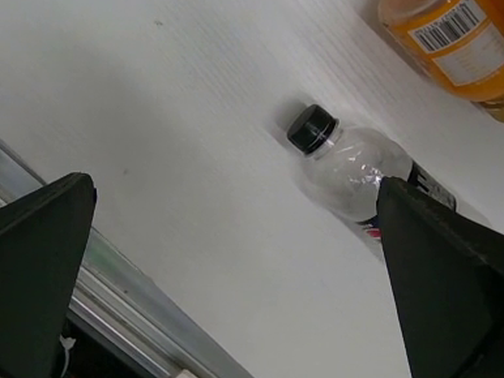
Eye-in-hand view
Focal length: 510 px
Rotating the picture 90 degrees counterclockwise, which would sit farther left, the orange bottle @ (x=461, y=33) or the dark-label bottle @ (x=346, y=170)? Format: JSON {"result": "the orange bottle"}
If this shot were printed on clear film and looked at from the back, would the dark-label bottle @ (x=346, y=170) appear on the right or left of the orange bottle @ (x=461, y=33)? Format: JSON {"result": "right"}
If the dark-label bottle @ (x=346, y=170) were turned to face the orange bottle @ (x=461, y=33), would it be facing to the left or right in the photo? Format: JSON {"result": "right"}
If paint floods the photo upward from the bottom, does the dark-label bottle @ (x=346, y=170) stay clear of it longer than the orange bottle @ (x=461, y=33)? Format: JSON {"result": "no"}
